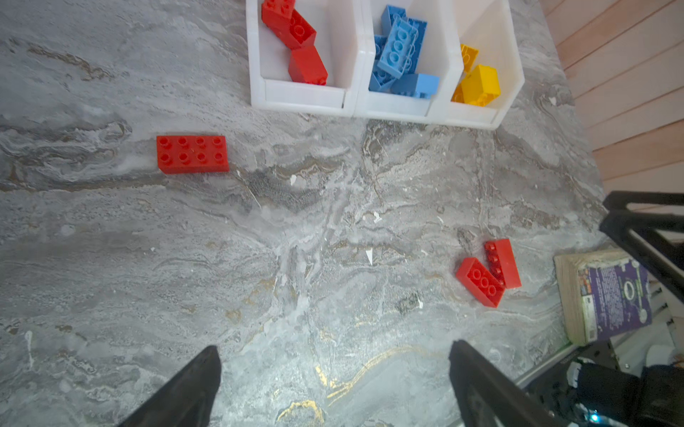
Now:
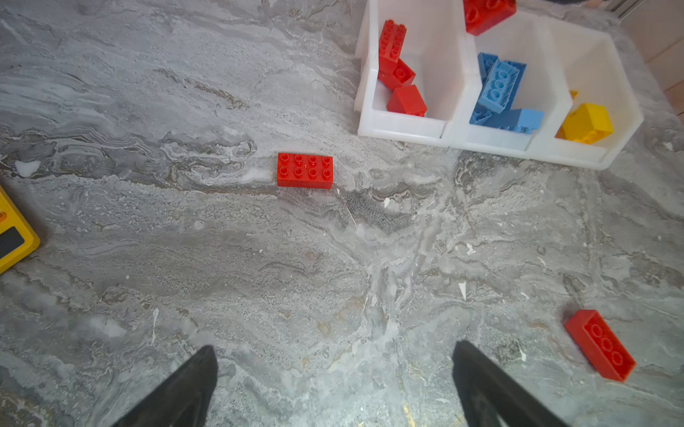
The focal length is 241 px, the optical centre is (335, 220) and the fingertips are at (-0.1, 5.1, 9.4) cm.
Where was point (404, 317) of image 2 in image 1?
[315, 291]
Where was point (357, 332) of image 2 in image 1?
[268, 312]
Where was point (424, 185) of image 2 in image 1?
[332, 158]
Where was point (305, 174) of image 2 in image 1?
[193, 158]
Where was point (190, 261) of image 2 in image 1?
[63, 273]
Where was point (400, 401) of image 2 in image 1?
[313, 364]
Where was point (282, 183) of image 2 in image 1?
[168, 171]
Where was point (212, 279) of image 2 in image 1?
[96, 288]
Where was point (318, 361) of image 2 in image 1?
[229, 347]
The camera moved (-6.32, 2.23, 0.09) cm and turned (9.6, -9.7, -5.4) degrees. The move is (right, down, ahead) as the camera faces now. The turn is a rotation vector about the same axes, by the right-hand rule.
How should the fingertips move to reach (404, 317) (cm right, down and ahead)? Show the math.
Match in image 1: (315, 291)
Lens distortion: small
Without the rotation = (315, 291) rotated by (-9.6, 9.7, 5.4) degrees = (347, 337)
Shift in x = 347 - 404 = -57 px
Pixels from centre = 347 - 335 = 12 px
Depth = (focal length × move right - pixels from centre × move ahead) / shift = (241 × (-6.32) - 12 × 0.09) / (-57) = (-1523.12 - 1.08) / (-57) = -1524.2 / (-57) = 26.7 cm
Right of the camera ≈ 7.7 cm
Down from the camera ≈ 10.2 cm
From the fingertips = (right, down, depth) - fingertips = (7.7, 10.2, 26.7) - (-0.1, 5.1, 9.4) = (7.8, 5.1, 17.3) cm
Would the fingertips close on that exact spot? no
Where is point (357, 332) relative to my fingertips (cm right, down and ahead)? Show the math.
Match in image 1: (268, 312)
Lens distortion: small
Without the rotation = (268, 312) rotated by (-9.6, 9.7, 5.4) degrees = (296, 352)
Shift in x = 296 - 357 = -61 px
Pixels from centre = 296 - 335 = -39 px
Depth = (focal length × move right - pixels from centre × move ahead) / shift = (241 × (-6.32) - (-39) × 0.09) / (-61) = (-1523.12 - (-3.51)) / (-61) = -1519.61 / (-61) = 24.9 cm
Right of the camera ≈ 2.3 cm
Down from the camera ≈ 10.9 cm
From the fingertips = (right, down, depth) - fingertips = (2.3, 10.9, 24.9) - (-0.1, 5.1, 9.4) = (2.4, 5.8, 15.5) cm
Would the fingertips close on that exact spot? no
